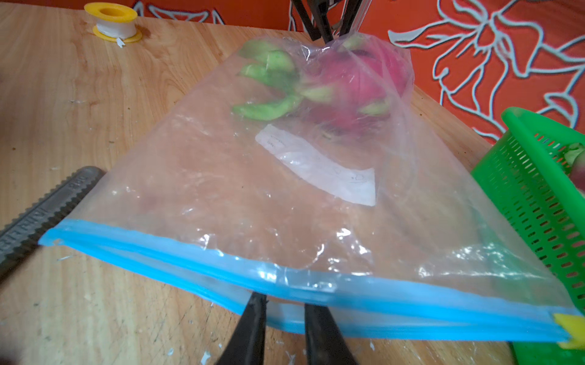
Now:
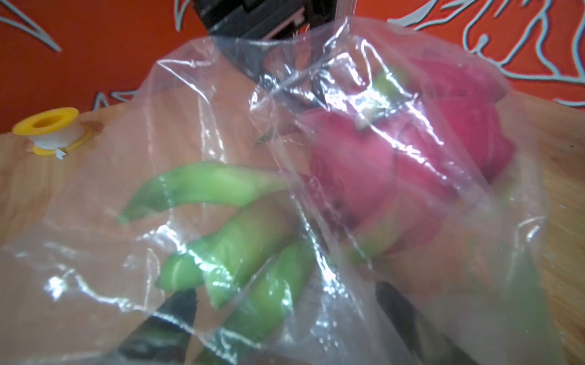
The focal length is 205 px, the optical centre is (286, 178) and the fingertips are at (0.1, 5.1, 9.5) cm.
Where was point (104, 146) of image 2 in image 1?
[156, 50]
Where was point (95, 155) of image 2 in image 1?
[150, 55]
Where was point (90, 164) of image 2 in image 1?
[148, 60]
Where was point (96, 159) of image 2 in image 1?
[152, 58]
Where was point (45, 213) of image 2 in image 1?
[121, 82]
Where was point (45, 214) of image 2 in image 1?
[122, 82]
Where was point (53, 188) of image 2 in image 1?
[122, 67]
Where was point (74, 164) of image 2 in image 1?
[134, 55]
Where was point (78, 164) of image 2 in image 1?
[137, 56]
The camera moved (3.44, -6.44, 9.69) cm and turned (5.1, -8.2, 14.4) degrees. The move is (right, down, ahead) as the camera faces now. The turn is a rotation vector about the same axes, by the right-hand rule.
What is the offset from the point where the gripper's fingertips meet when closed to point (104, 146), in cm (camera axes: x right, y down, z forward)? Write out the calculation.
Match in image 1: (156, 50)
Lens distortion: small
Without the rotation = (156, 50) rotated by (-5.1, 8.2, -14.4) degrees = (176, 111)
Parallax in x = 176 - 104 = 72 px
Pixels from centre = 176 - 286 = -110 px
Depth = (focal length · move right - pixels from centre · move ahead) / parallax = (205 · 3.44 - (-110) · 9.69) / 72 = (705.2 - (-1065.9)) / 72 = 1771.1 / 72 = 24.6 cm
Right of the camera ≈ -21.8 cm
Down from the camera ≈ -3.5 cm
From the fingertips = (right, down, depth) - fingertips = (-21.8, -3.5, 24.6) - (0.1, 5.1, 9.5) = (-21.9, -8.6, 15.1) cm
Between the fingers? no
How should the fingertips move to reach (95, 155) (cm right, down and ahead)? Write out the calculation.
Match in image 1: (150, 55)
Lens distortion: small
Without the rotation = (150, 55) rotated by (-5.1, 8.2, -14.4) degrees = (173, 116)
Parallax in x = 173 - 95 = 78 px
Pixels from centre = 173 - 286 = -113 px
Depth = (focal length · move right - pixels from centre · move ahead) / parallax = (205 · 3.44 - (-113) · 9.69) / 78 = (705.2 - (-1094.97)) / 78 = 1800.17 / 78 = 23.1 cm
Right of the camera ≈ -21.5 cm
Down from the camera ≈ -2.3 cm
From the fingertips = (right, down, depth) - fingertips = (-21.5, -2.3, 23.1) - (0.1, 5.1, 9.5) = (-21.6, -7.4, 13.6) cm
Between the fingers? no
